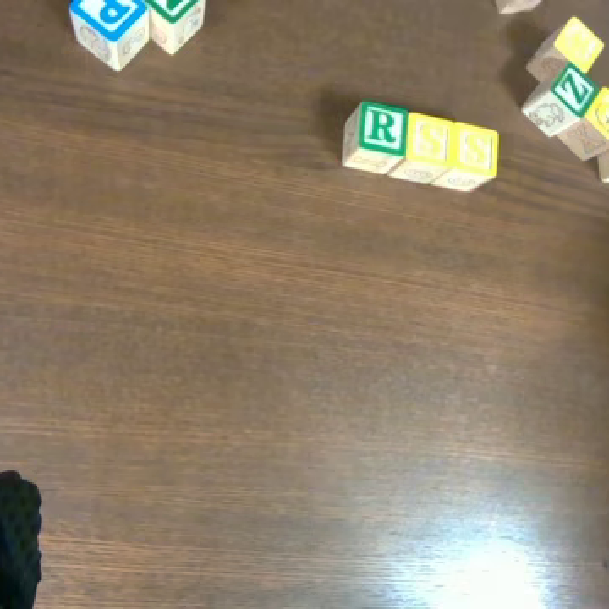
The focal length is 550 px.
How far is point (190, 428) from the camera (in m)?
0.305
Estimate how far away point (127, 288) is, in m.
0.305
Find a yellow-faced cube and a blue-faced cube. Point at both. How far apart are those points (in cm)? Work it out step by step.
Yellow-faced cube: at (474, 141), depth ≈ 33.8 cm
Blue-faced cube: at (98, 27), depth ≈ 28.8 cm
Offset across the image ≈ 21.8 cm
Depth offset = 33.8 - 28.8 = 5.0 cm
Total distance = sqrt(offset across the image^2 + depth offset^2) = sqrt(21.8^2 + 5.0^2) = 22.4 cm
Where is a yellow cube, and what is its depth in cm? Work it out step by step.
Pixel: (422, 166)
Edge pixels: (416, 181), (432, 117)
Apparent span = sqrt((432 - 416)^2 + (181 - 117)^2) = 66 px
Actual span ≈ 3.9 cm
Depth = focal length * actual span / apparent span = 550 * 3.9 / 66 = 32.5 cm
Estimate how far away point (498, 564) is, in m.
0.342
